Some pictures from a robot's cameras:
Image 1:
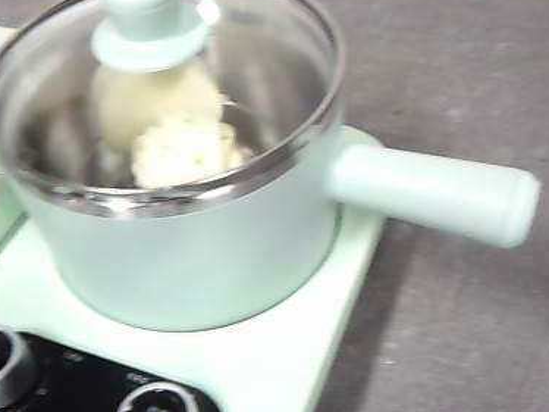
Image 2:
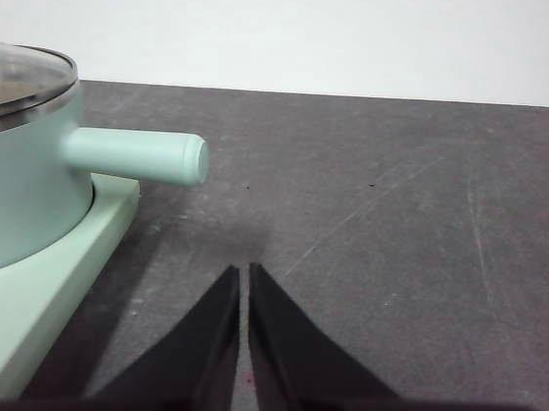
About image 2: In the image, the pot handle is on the left.
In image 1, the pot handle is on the right.
